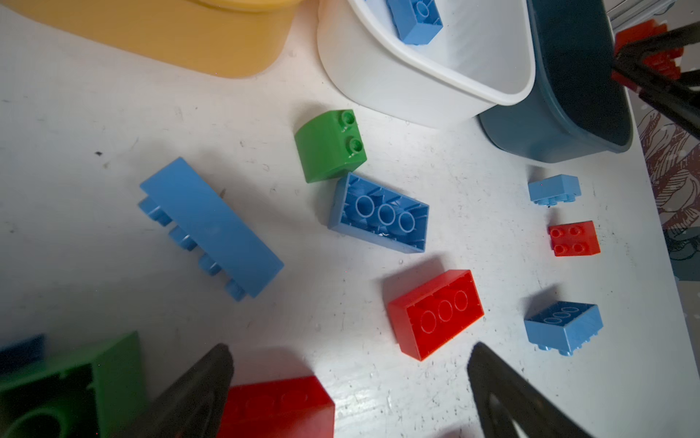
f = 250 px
> If the image were flipped left-to-right, on which side of the red lego seen at <438, 309> would the light blue brick seen at <562, 327> be, left or right?
Left.
> Gripper yanks the light blue brick seen at <562, 327> sideways, camera view: which way does it go, right or left?
Left.
